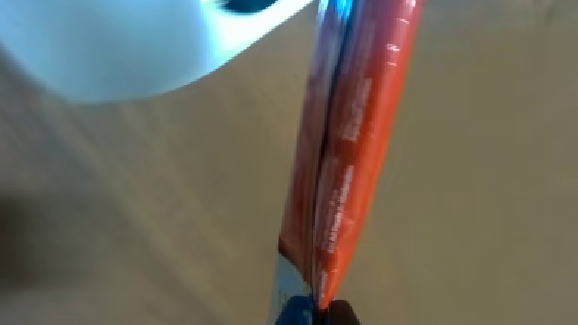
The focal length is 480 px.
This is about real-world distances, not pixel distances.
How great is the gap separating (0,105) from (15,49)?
0.058ft

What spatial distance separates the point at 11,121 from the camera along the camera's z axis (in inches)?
5.61

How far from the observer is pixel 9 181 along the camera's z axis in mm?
144

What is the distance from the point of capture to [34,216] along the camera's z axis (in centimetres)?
15.0

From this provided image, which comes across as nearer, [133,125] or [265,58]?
[133,125]

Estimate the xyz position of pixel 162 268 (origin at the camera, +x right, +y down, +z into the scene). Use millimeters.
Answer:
(-49, 41, 191)

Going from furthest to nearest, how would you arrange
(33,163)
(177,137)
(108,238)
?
(177,137) > (108,238) > (33,163)

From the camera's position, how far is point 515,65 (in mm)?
238

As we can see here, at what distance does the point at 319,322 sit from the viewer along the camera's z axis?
83mm

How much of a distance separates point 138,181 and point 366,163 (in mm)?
118

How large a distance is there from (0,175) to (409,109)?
220mm

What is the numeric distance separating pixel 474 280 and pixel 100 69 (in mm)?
338

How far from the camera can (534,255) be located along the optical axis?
1.052ft

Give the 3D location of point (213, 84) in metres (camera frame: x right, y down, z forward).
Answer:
(-0.031, -0.033, 0.204)

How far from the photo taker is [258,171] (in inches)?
9.14

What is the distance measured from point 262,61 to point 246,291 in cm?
11.1

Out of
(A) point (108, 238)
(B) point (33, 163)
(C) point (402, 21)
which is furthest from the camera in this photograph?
(A) point (108, 238)

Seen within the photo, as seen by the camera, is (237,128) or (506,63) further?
(506,63)

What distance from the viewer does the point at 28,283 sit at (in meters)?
0.15

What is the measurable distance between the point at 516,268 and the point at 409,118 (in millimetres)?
146

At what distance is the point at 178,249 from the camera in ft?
0.64

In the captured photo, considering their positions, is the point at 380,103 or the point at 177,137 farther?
the point at 177,137

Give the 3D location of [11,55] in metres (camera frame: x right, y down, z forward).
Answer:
(-0.077, -0.030, 0.136)
